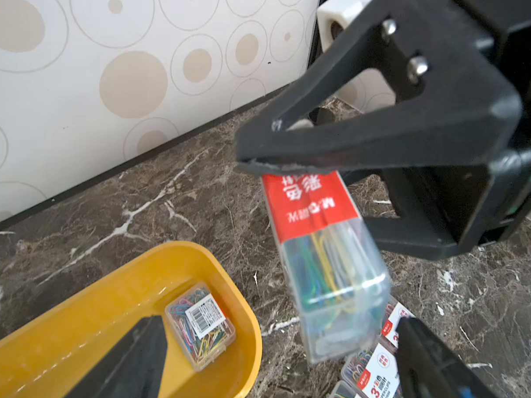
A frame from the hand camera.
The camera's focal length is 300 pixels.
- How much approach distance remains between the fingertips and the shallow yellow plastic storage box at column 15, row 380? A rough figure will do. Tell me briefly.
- Close to 94 mm.
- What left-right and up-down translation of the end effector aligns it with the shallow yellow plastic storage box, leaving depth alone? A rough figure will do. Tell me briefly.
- Adjust 241 mm left and 199 mm down.
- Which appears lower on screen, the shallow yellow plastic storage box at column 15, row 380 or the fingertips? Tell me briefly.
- The shallow yellow plastic storage box at column 15, row 380 is lower in the photo.
